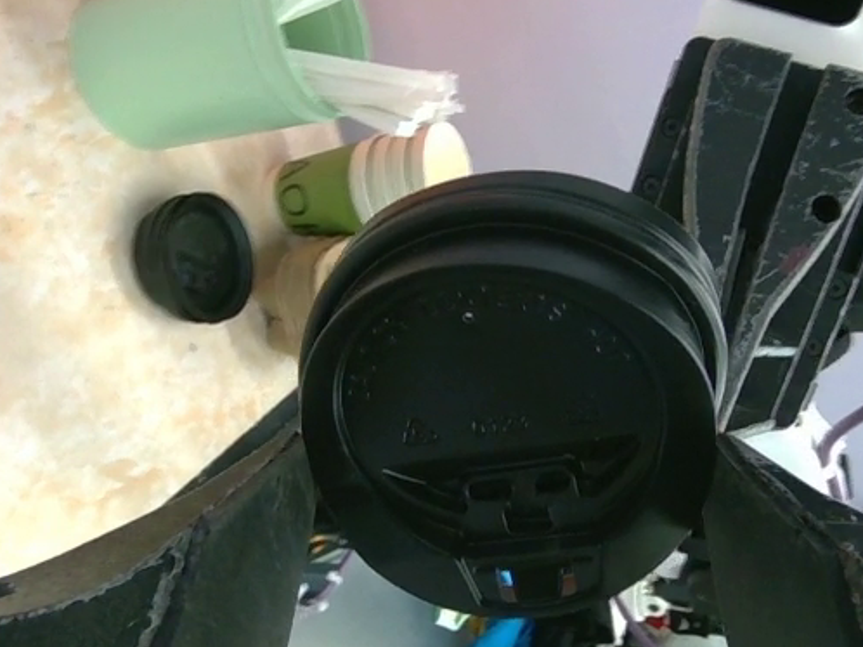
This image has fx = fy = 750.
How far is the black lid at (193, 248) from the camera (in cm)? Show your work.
Real size ≈ 8.9 cm
Opposite edges: (193, 193), (193, 321)
Size in pixels = 321 - 193 = 128 px
Depth = focal length × real size / size in pixels = 750 × 8.9 / 128 = 52.1 cm
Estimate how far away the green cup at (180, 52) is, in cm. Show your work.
Real size ≈ 18.9 cm
Opposite edges: (74, 72), (364, 19)
Size in pixels = √((364 - 74)² + (72 - 19)²) = 295 px
Depth = focal length × real size / size in pixels = 750 × 18.9 / 295 = 48.1 cm
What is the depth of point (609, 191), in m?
0.124
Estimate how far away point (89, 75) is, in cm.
47.2
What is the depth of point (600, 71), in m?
0.727
